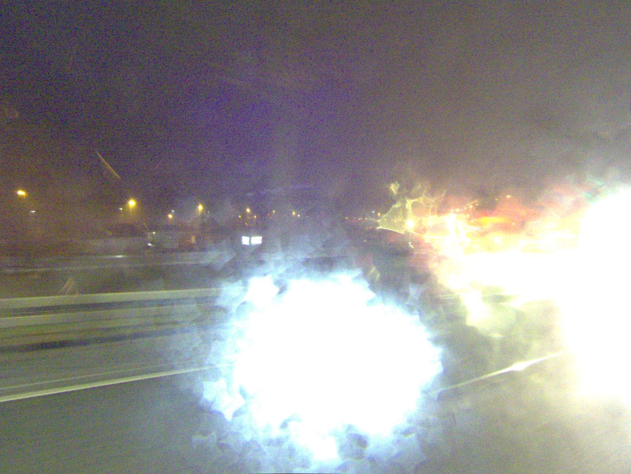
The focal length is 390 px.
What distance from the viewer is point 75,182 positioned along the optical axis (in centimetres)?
1174

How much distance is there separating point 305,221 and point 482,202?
1167cm

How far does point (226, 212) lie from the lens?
1796cm

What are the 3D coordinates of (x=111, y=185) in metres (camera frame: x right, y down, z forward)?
(-5.89, -1.42, 10.91)

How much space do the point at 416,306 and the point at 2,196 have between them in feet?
37.0

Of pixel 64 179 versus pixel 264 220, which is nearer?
pixel 64 179

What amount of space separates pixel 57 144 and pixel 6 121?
1185mm

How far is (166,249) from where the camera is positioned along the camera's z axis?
9496 millimetres

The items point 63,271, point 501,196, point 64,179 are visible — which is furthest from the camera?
point 501,196

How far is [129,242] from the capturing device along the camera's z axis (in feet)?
29.7

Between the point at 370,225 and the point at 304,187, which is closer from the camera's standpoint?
the point at 370,225

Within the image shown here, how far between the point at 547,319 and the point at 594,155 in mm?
12091

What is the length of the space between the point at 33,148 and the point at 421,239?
41.9ft

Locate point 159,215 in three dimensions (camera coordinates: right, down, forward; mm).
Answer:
(-4084, -531, 9957)

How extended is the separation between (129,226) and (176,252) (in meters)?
1.30

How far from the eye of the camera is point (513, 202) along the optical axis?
22.8 m

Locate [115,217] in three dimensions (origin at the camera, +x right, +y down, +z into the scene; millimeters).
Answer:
(-4744, -451, 8969)

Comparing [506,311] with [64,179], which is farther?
[64,179]

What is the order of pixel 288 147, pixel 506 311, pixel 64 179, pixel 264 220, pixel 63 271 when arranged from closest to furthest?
pixel 506 311 < pixel 288 147 < pixel 63 271 < pixel 64 179 < pixel 264 220

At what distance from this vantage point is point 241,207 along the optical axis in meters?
17.1

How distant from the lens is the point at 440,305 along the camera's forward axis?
358 centimetres

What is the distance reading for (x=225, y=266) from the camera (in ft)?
35.8

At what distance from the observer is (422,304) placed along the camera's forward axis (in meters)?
3.57
